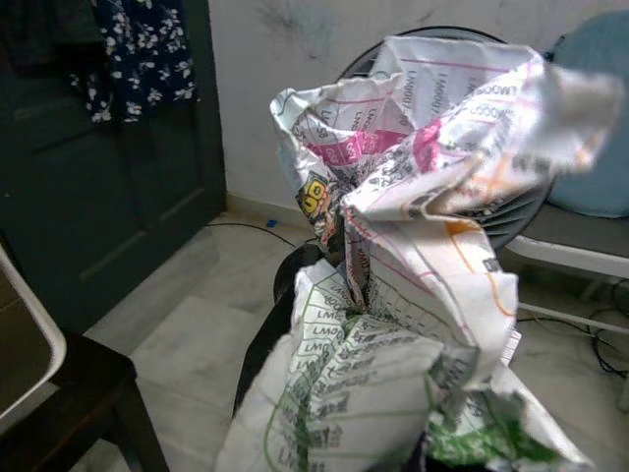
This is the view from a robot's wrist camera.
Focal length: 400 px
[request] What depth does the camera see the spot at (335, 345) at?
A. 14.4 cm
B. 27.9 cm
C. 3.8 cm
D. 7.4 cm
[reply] D.
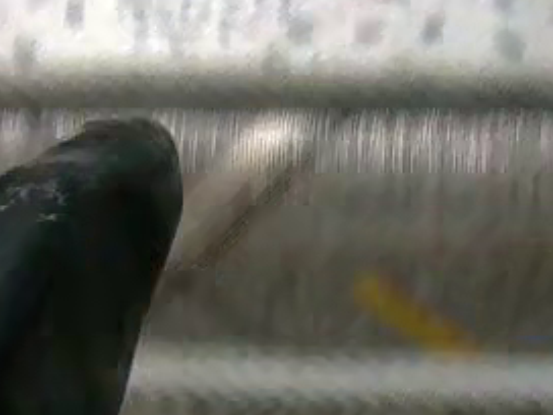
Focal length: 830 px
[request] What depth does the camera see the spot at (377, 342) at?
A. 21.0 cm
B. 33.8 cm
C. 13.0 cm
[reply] A.
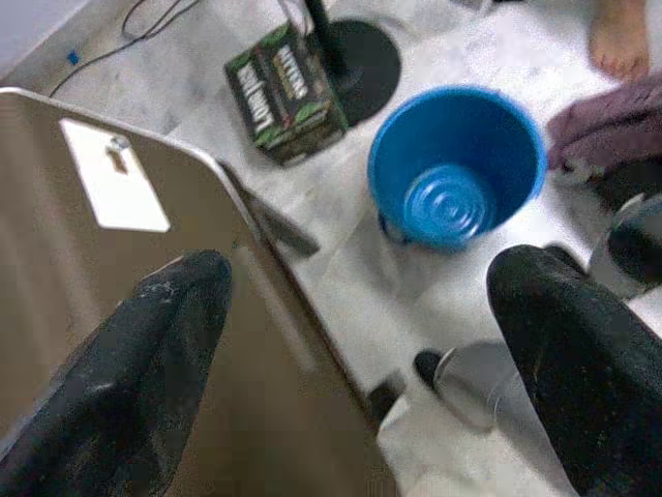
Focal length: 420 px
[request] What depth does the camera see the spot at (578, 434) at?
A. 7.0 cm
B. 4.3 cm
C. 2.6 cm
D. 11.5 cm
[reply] A.
